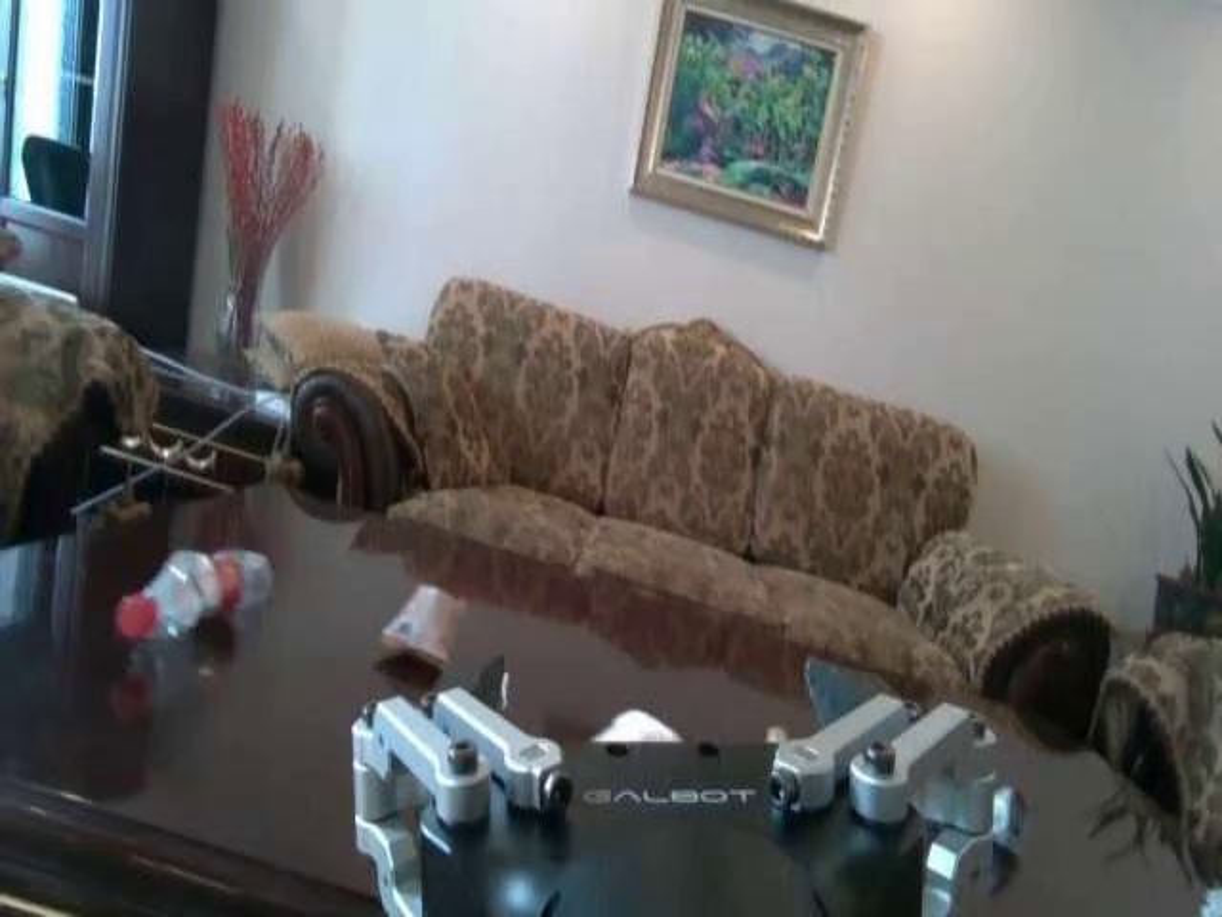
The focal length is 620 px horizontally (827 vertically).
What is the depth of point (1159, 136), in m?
2.371
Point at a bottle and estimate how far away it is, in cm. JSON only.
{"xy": [197, 583], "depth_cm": 69.9}
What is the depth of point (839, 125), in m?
2.410
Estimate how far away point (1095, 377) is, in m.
2.444
